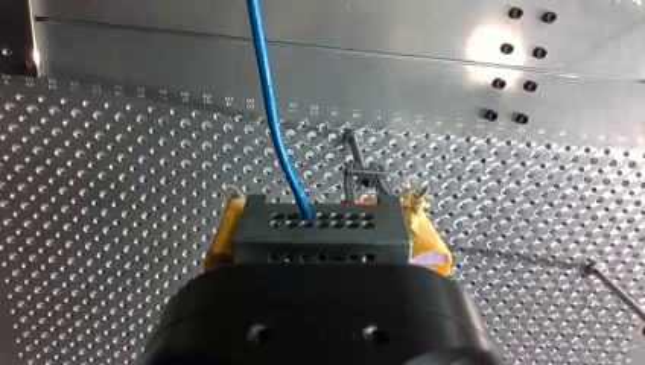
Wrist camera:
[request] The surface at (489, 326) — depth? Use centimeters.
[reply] Estimated at 53.0cm.
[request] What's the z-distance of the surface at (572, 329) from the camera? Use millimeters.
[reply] It's roughly 533mm from the lens.
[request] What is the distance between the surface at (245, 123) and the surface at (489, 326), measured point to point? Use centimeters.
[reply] The distance is about 35.9cm.
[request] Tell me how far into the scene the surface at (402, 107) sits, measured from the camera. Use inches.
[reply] Around 16.9in.
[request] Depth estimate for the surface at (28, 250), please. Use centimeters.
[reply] Its depth is about 47.9cm.
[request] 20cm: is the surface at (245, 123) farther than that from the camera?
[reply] Yep
